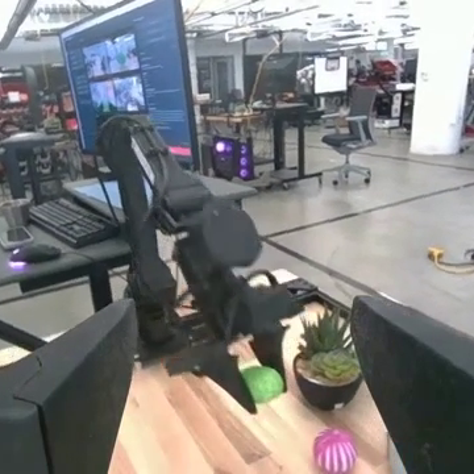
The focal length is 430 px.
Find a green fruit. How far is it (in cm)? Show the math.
Position in the image: (262, 379)
Opposite edges: (257, 366), (272, 398)
Size in pixels = sqrt((272 - 257)^2 + (398 - 366)^2) = 35 px
Physical size: about 3.9 cm
Distance from the camera = focal length * physical size / size in pixels = 430 * 3.9 / 35 = 47.9 cm
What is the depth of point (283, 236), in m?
3.773
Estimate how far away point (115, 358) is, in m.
0.087
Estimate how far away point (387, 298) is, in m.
2.663
